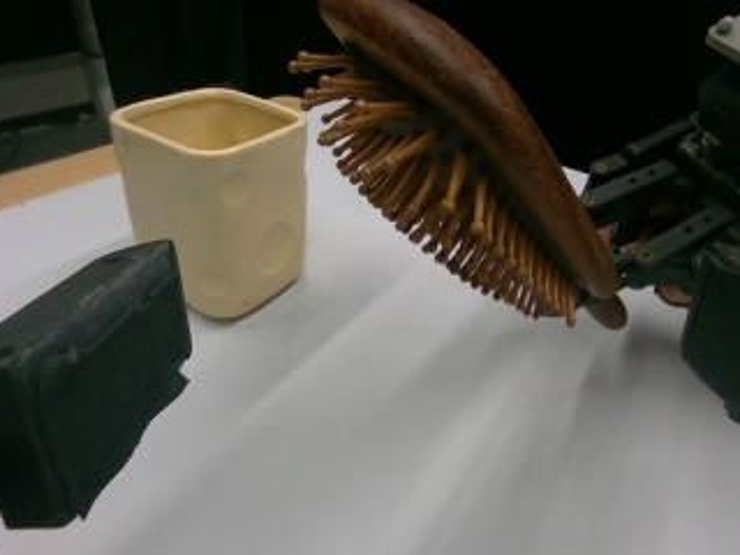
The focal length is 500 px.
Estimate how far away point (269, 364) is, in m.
0.276
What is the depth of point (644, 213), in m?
0.247
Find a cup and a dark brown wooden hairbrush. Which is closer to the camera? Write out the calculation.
Cup: pixel (239, 243), depth ≈ 26.5 cm
Dark brown wooden hairbrush: pixel (431, 135), depth ≈ 15.9 cm
Comparison: 15.9 < 26.5
Closer: dark brown wooden hairbrush
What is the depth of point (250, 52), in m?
1.398
